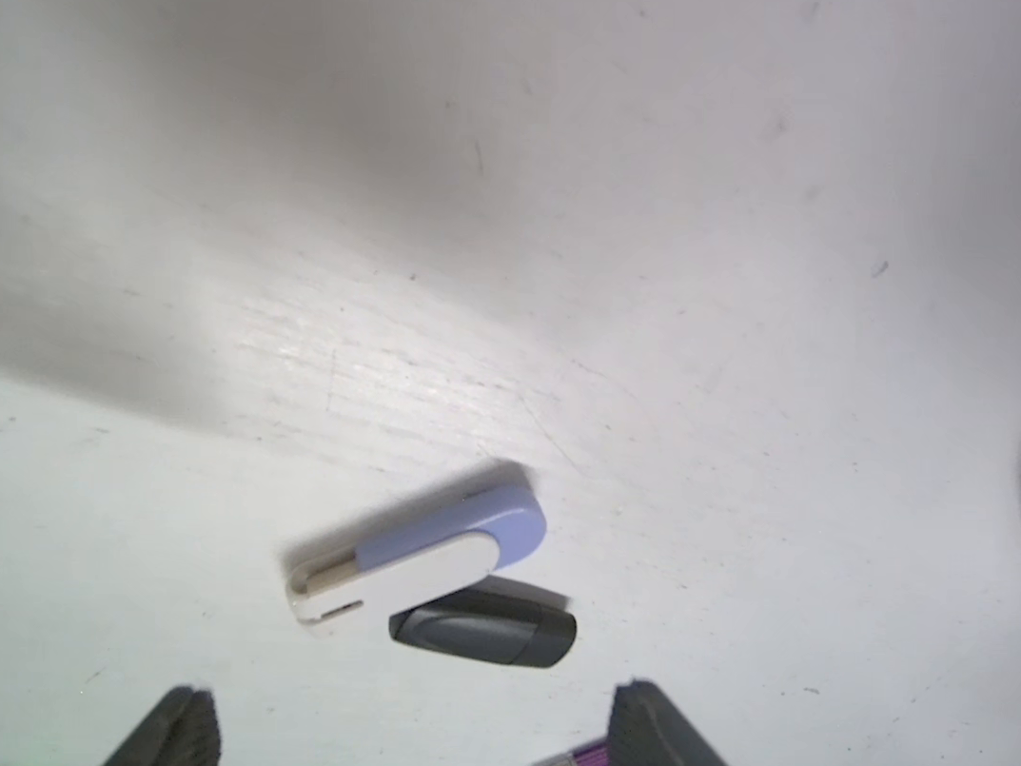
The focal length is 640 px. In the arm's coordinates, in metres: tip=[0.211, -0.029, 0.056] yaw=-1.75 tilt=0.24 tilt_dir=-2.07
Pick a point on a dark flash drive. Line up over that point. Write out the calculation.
Dark flash drive: pixel (489, 627)
Going straight down, the gripper lands at: (368, 482)
Gap right in the image: about 0.027 m
Gap up in the image: about -0.045 m
Image right, in the arm's axes = (cos(yaw), sin(yaw)) = (cos(-1.75), sin(-1.75)) = (-0.178, -0.984)
Image up, in the arm's axes = (-sin(yaw), cos(yaw)) = (0.984, -0.178)
Move = gap right * image right + gap up * image up = 0.027 * (-0.178, -0.984) + (-0.045) * (0.984, -0.178) = (-0.049, -0.019) m
Target = tip + move = (0.211, -0.029) + (-0.049, -0.019) = (0.162, -0.048) m
Length of the move = sqrt((-0.049)^2 + (-0.019)^2) = 0.053 m
Already lined up (within 0.02 m)? 0.053 >= 0.02, so no
